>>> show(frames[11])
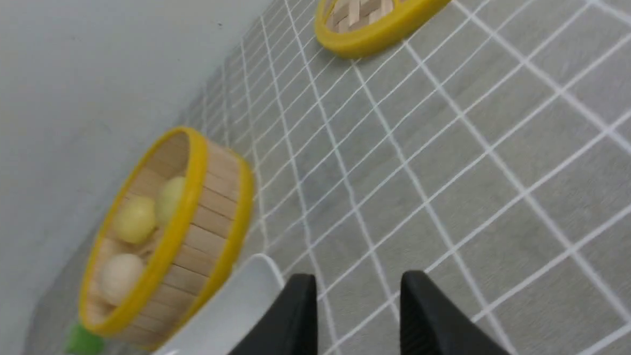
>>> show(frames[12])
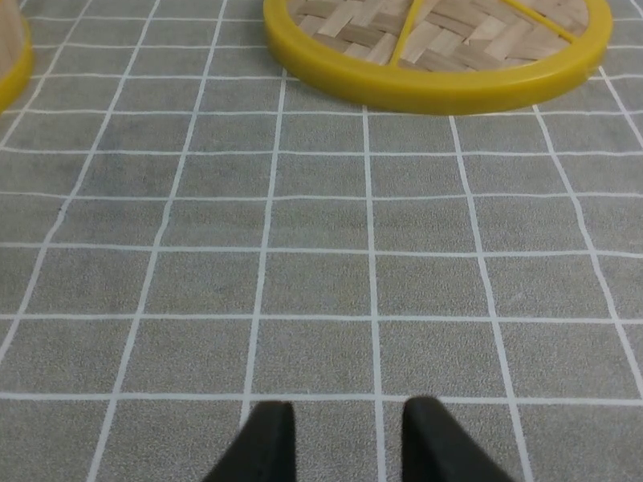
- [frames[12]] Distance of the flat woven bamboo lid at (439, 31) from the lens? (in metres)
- 0.439m or so.
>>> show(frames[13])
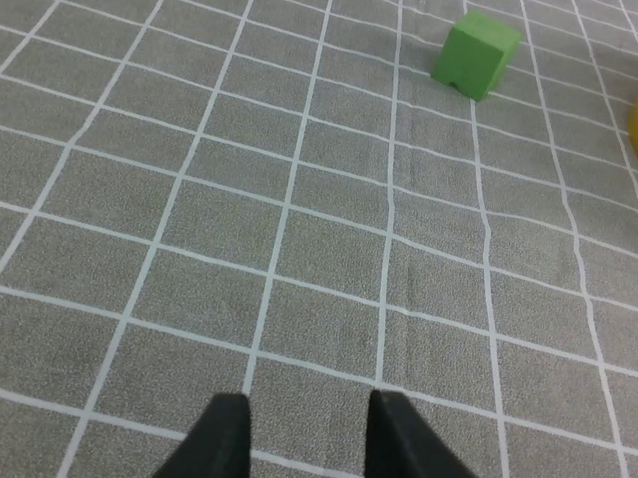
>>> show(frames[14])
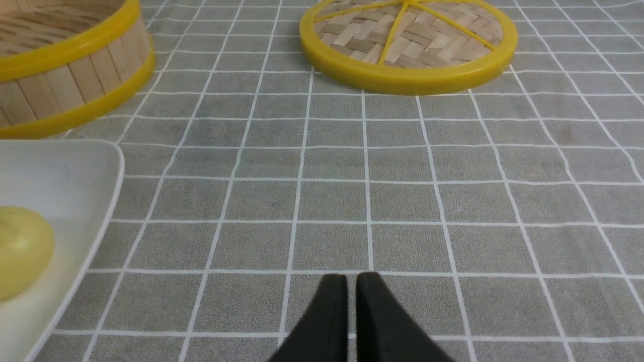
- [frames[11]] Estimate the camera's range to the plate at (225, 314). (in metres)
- It's 0.395m away.
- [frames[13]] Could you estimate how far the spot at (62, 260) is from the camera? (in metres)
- The camera is 0.254m from the spot at (62, 260).
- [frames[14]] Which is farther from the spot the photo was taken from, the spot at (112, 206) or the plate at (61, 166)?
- The plate at (61, 166) is further.
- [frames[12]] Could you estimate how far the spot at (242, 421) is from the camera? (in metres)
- The spot at (242, 421) sits about 0.260m away.
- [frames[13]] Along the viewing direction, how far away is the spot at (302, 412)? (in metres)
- Roughly 0.239m.
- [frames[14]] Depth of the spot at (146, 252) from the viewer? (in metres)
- It's about 0.284m away.
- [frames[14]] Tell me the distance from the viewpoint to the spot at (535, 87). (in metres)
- 0.424m.
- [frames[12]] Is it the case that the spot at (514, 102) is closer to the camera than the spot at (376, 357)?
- Nope
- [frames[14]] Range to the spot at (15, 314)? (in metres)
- 0.244m, roughly.
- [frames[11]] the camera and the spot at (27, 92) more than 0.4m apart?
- Yep
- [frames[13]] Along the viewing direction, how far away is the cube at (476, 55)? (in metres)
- Roughly 0.414m.
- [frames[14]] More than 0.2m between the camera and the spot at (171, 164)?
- Yep
